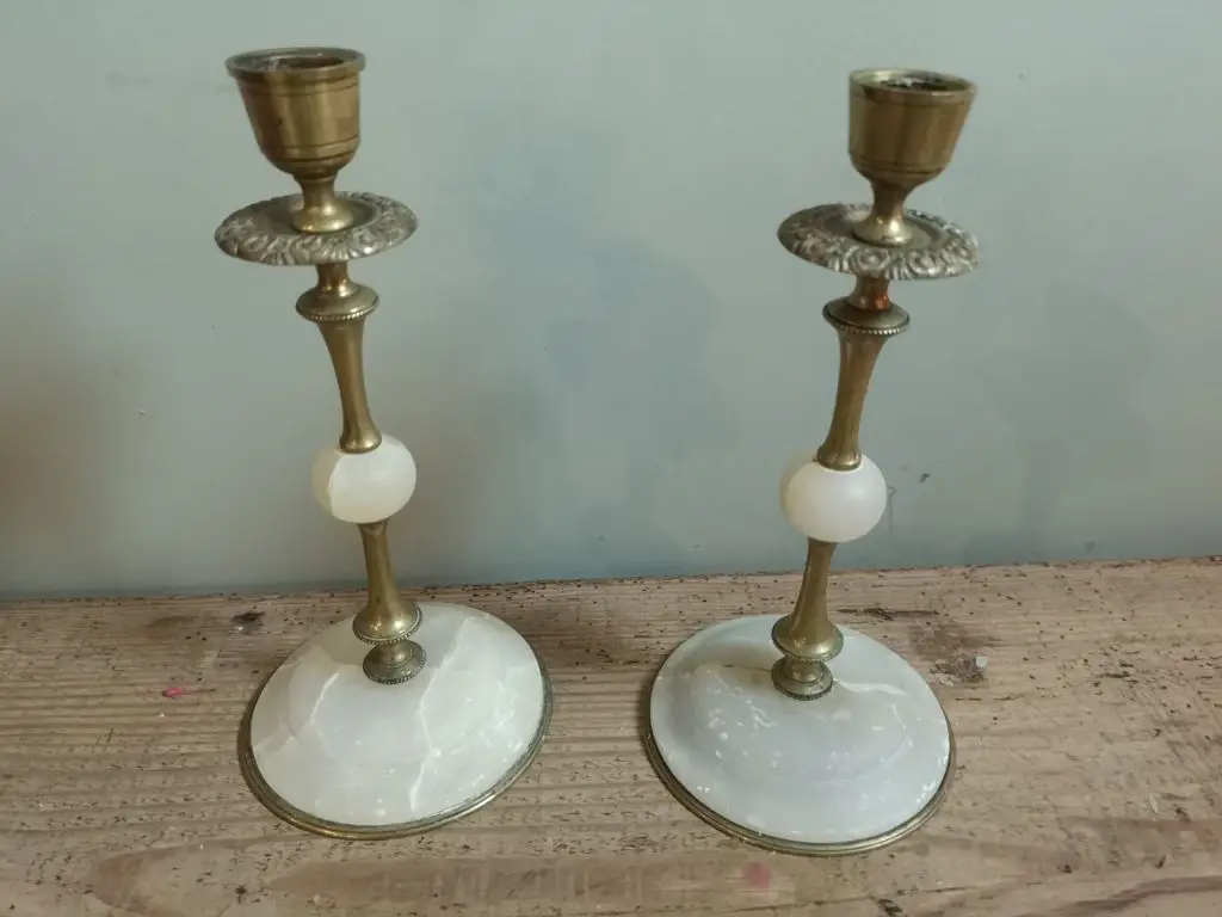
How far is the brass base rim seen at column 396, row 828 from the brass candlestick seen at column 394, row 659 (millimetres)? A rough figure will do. 61mm
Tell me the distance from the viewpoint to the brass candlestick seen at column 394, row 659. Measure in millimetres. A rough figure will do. 497mm
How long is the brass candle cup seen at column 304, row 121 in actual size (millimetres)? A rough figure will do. 51mm
